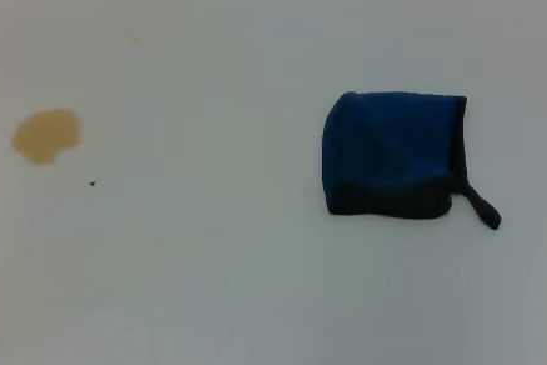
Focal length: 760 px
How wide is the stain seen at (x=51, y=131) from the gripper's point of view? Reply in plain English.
For the stain seen at (x=51, y=131), the width is 5.6cm.
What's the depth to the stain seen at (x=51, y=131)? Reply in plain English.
Measured from the camera, the stain seen at (x=51, y=131) is 62.7cm away.
